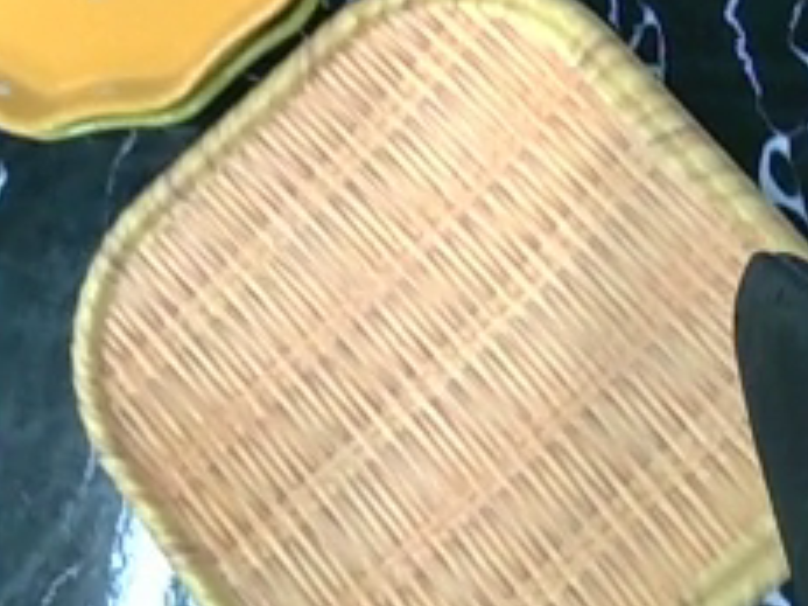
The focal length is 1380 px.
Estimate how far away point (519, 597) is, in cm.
37.6
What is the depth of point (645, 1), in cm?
40.9
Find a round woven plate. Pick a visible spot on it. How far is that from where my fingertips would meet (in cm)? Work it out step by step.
Where the fingertips would meet: at (343, 288), depth ≈ 14.9 cm
Round woven plate: at (410, 394), depth ≈ 40.0 cm
Ahead = object depth − fingertip depth = 40.0 − 14.9 = 25.1 cm
Right of the fingertips ≈ 1.7 cm
Down from the fingertips ≈ 6.3 cm
Total distance = √(ahead² + right² + down²) = √(25.1² + 1.7² + 6.3²) = 25.9 cm
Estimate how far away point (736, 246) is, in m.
0.369
